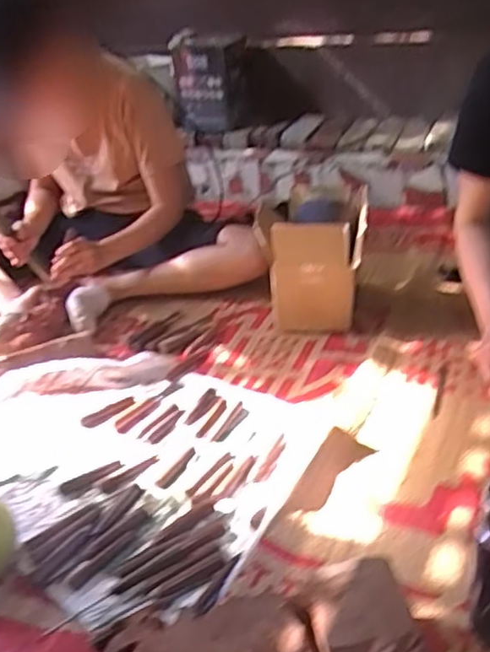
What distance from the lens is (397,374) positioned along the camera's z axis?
1138mm

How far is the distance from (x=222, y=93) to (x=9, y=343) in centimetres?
110.4

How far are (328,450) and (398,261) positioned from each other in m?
0.696

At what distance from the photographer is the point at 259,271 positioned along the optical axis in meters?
1.447

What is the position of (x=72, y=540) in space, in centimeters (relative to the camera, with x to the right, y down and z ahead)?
(-24.7, 30.9, 90.1)

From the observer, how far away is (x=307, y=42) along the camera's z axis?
200.8 cm

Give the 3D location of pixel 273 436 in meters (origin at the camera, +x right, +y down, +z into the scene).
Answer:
(0.047, 0.184, 1.033)

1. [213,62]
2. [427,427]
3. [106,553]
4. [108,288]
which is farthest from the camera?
[213,62]

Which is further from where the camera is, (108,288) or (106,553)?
(108,288)

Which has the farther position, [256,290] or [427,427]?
[256,290]

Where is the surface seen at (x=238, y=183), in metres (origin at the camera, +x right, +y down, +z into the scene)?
(-0.014, -0.425, 2.017)

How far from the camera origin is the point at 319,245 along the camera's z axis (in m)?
1.231

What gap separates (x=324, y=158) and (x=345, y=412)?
1052 mm

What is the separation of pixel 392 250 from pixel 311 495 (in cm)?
92.7

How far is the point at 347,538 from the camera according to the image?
834 millimetres

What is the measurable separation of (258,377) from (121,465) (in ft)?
1.044

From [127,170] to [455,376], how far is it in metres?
0.928

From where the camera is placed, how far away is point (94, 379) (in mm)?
1226

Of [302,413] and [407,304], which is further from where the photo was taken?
[407,304]

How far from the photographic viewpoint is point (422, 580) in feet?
2.470

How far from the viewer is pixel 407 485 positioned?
90.7 centimetres

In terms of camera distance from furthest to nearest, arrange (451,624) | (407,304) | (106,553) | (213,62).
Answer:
(213,62) > (407,304) > (106,553) > (451,624)

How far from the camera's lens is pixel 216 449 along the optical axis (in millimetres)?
1021
